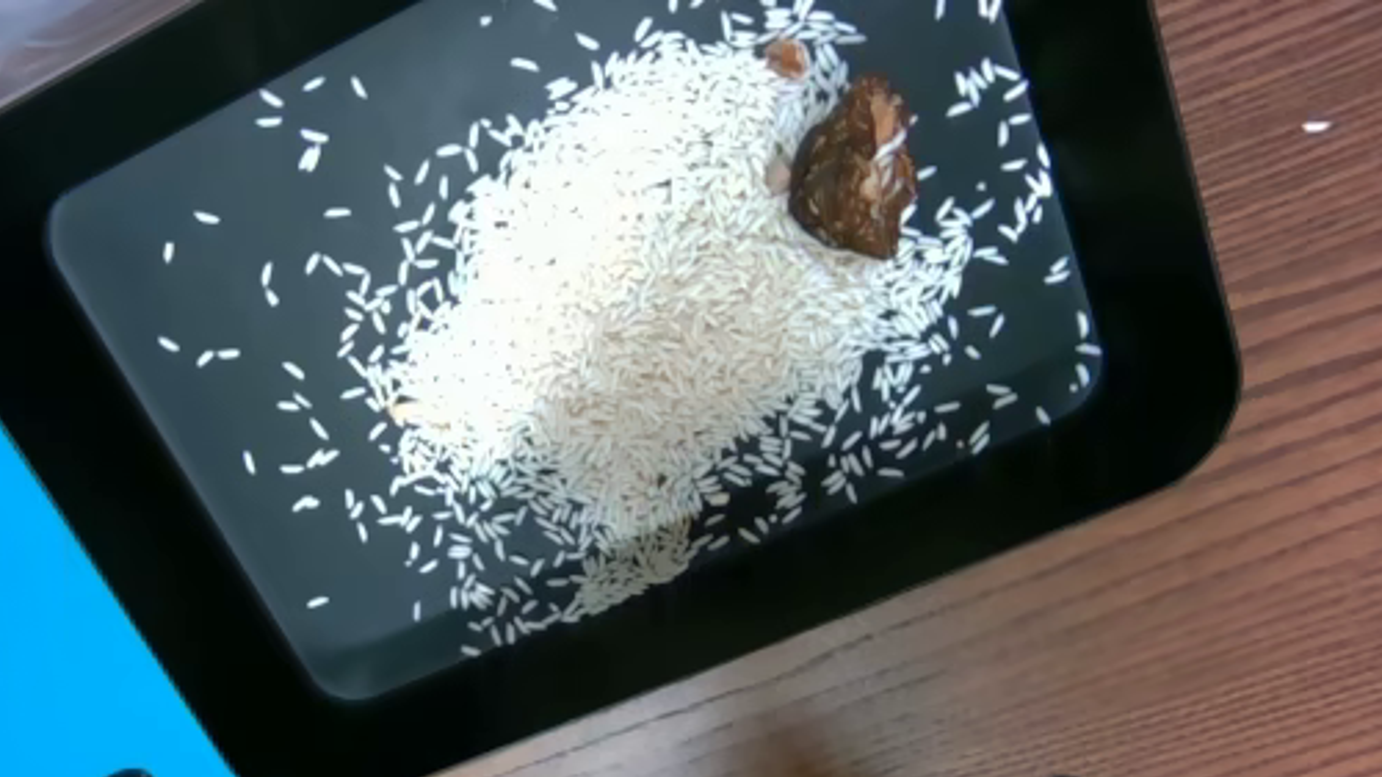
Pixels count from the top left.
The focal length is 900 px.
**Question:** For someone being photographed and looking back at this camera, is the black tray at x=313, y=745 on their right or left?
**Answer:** right

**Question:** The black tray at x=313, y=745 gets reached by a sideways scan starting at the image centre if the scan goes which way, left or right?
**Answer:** left

